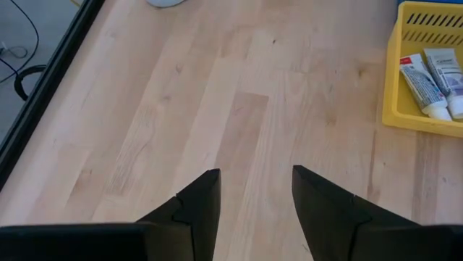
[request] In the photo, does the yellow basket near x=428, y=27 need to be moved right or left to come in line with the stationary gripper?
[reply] Left.
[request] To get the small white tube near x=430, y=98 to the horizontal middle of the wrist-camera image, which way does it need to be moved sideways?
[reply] Left.
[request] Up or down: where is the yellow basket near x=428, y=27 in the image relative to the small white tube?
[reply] Up.
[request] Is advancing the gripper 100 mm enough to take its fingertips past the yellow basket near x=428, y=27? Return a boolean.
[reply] False
